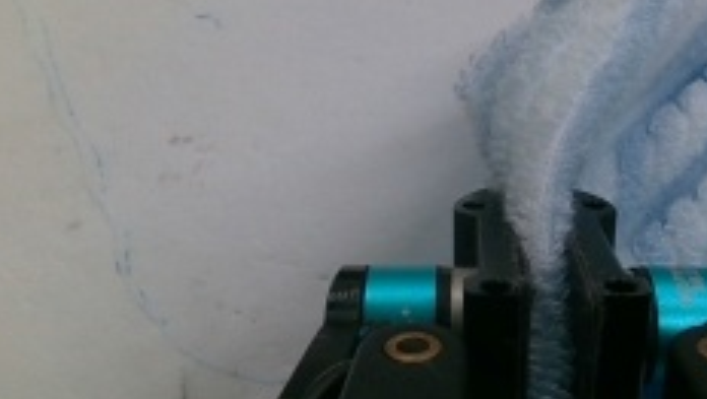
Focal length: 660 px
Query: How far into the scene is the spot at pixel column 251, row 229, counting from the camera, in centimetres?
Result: Somewhere near 13.7 centimetres.
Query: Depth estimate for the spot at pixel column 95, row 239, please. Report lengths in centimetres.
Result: 13.7 centimetres, roughly.
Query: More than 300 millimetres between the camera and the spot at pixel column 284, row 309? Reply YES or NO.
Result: NO
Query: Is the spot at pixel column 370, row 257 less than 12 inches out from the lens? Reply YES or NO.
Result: YES
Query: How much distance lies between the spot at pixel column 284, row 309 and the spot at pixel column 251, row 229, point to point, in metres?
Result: I get 0.018 metres.
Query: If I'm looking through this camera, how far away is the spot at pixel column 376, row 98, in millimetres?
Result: It's roughly 152 millimetres from the lens.
